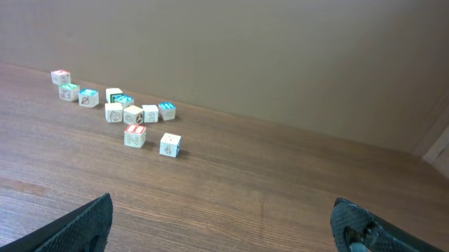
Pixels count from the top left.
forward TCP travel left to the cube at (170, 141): 27.8 centimetres.
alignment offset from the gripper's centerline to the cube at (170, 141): Left: 9.2 centimetres / down: 11.9 centimetres.
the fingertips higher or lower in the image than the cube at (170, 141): Lower.
